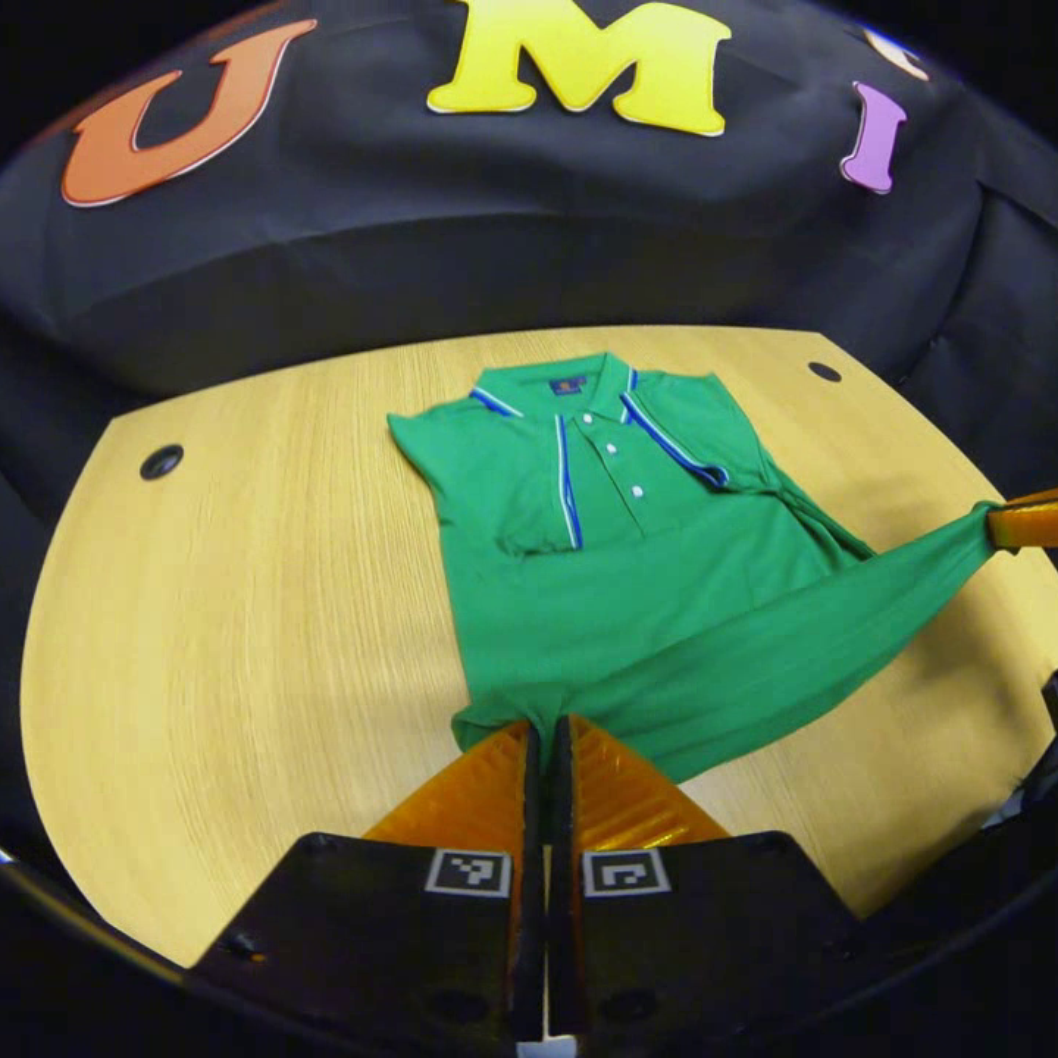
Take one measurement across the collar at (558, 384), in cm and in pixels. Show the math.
Physical size ≈ 15.2 cm
Edge pixels: (478, 381), (631, 387)
Size in pixels = √((631 − 478)² + (387 − 381)²) = 153 px
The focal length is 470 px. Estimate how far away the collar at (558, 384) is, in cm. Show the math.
Distance from the camera = focal length × physical size ÷ size in pixels = 470 × 15.2 ÷ 153 = 46.7 cm
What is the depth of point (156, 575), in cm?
26.2
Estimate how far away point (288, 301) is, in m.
0.39
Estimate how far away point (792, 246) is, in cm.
48.6
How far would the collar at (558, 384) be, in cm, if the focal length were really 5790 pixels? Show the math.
Distance from the camera = focal length × physical size ÷ size in pixels = 5790 × 15.2 ÷ 153 = 575.2 cm
